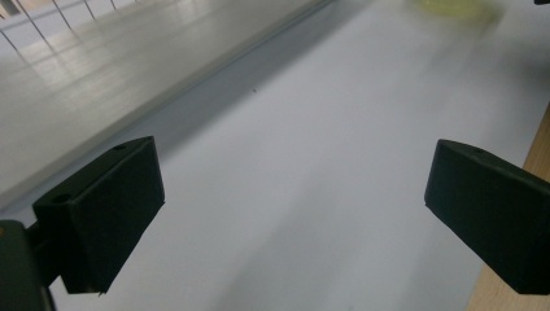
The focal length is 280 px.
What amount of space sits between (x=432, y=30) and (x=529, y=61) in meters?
0.095

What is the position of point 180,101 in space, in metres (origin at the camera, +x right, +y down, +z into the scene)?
(-0.079, -0.045, 0.235)

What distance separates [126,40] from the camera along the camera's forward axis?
26.6cm

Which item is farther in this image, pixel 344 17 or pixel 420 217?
pixel 344 17

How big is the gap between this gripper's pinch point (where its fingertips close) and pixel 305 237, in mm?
71

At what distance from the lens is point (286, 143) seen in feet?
0.685

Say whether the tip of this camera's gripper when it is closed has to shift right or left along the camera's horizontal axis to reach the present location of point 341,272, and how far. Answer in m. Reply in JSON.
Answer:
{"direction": "right", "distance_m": 0.026}

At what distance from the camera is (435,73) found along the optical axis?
262mm

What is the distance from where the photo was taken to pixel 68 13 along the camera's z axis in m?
0.326

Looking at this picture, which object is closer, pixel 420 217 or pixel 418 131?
pixel 420 217

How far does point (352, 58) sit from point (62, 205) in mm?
269

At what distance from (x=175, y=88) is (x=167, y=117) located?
25mm

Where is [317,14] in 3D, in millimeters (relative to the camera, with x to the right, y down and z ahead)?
(49, -164, 326)

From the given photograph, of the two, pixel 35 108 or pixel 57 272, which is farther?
pixel 35 108

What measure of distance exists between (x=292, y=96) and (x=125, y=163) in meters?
0.182

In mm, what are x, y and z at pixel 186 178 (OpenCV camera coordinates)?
(-60, 15, 190)

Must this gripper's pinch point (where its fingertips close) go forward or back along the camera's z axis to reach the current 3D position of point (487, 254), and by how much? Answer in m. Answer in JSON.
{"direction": "back", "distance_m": 0.047}

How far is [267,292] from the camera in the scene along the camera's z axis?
147 mm

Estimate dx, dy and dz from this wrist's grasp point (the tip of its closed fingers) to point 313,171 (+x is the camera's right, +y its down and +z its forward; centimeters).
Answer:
(1.6, 0.9, 8.2)

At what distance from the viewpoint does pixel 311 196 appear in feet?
0.596

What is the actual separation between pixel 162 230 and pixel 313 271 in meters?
0.091

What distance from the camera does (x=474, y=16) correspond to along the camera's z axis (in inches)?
12.81

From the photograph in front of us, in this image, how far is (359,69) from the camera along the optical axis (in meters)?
0.264

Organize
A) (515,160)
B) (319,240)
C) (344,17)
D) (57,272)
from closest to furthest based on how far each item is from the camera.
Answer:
(57,272) < (319,240) < (515,160) < (344,17)

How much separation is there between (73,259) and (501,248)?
0.307 feet

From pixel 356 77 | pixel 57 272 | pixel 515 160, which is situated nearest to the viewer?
pixel 57 272

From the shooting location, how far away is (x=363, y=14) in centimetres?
32.7
